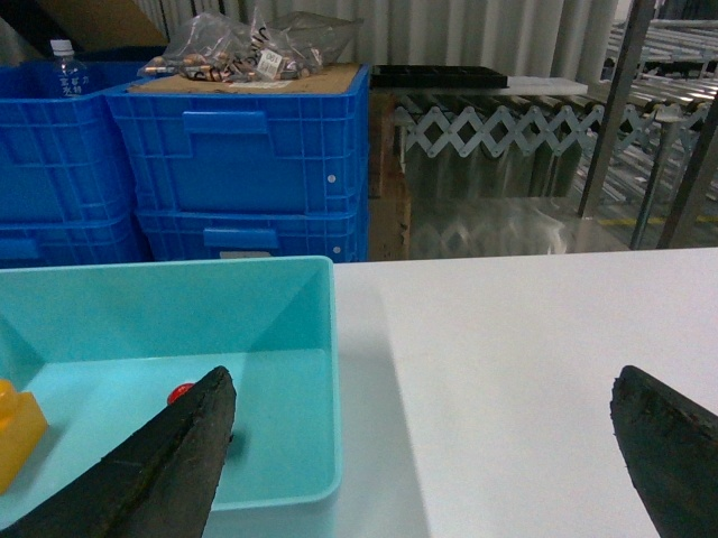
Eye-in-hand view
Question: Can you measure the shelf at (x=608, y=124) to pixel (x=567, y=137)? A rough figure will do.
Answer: Around 26 centimeters.

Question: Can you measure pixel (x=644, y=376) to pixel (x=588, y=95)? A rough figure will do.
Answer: Around 176 centimeters.

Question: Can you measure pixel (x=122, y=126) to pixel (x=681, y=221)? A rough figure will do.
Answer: Around 109 centimeters.

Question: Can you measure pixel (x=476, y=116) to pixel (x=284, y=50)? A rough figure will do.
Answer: Around 84 centimeters.

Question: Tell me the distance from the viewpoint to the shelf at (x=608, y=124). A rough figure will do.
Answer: Around 122 centimeters.

